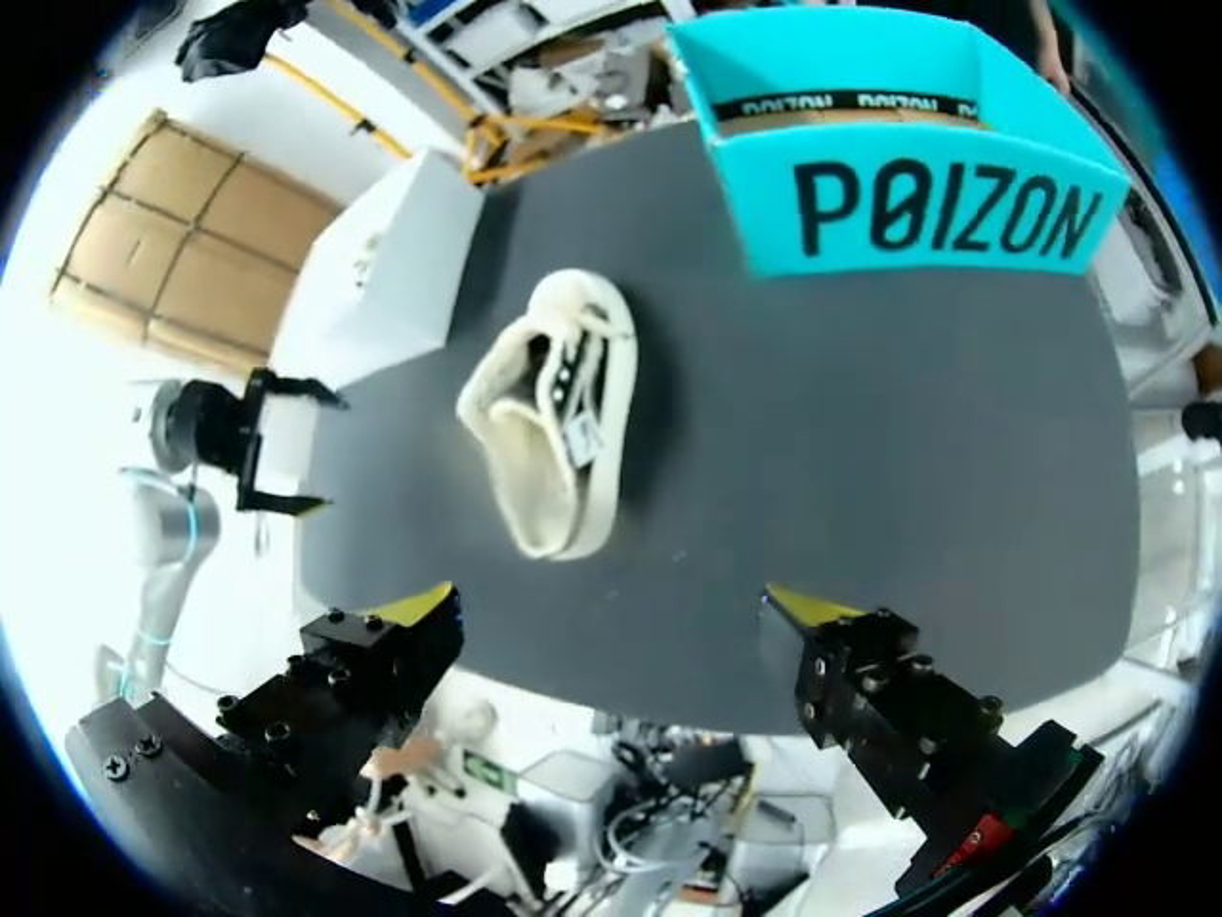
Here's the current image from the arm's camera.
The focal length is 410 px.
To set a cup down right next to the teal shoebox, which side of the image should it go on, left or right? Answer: Right.
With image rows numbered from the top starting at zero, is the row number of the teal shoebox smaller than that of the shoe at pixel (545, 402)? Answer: Yes.
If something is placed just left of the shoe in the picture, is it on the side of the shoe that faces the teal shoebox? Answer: No.
